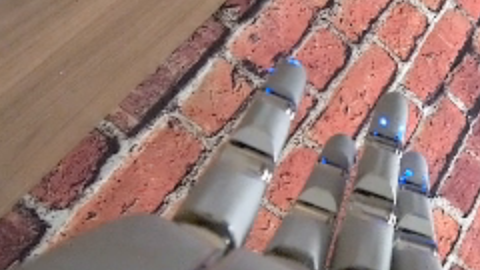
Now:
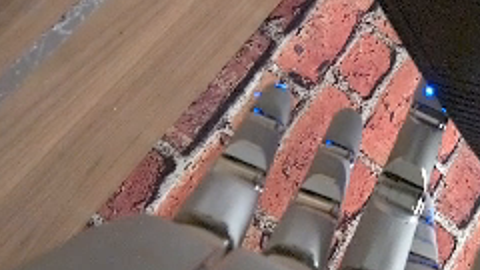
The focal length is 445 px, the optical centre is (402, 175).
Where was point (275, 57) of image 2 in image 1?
[229, 44]
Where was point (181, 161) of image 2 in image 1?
[125, 142]
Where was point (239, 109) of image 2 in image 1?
[190, 93]
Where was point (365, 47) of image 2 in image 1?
[321, 41]
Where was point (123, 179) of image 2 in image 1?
[61, 157]
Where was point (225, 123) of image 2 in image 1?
[174, 106]
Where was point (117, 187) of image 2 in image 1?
[54, 164]
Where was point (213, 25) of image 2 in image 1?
[168, 0]
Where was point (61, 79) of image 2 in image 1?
[9, 25]
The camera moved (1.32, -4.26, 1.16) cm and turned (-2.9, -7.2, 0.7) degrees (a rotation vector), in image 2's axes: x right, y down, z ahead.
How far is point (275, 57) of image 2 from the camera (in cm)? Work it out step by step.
In image 1: (229, 44)
Lens distortion: small, but non-square pixels can throw off triangulation
Depth by eye ~ 59.0 cm
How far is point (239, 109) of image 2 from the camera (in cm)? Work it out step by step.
In image 1: (190, 93)
Lens distortion: small, but non-square pixels can throw off triangulation
Depth by eye ~ 56.4 cm
